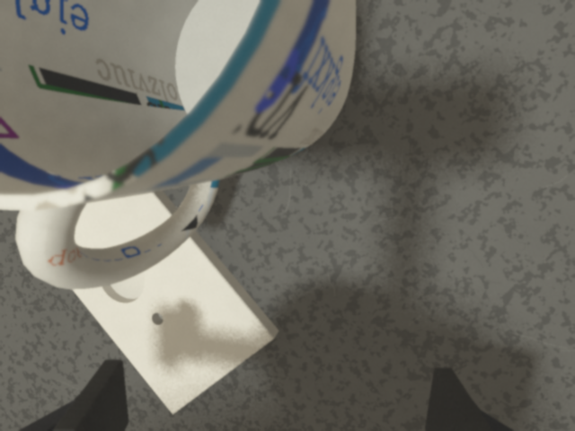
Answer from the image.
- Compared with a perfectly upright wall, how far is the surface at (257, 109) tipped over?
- 0 deg.
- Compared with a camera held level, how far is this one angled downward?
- 74 deg.
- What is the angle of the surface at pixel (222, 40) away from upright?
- 90 deg.
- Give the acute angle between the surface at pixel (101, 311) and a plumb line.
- 90 deg.
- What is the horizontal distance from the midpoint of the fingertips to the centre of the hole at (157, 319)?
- 7 cm.
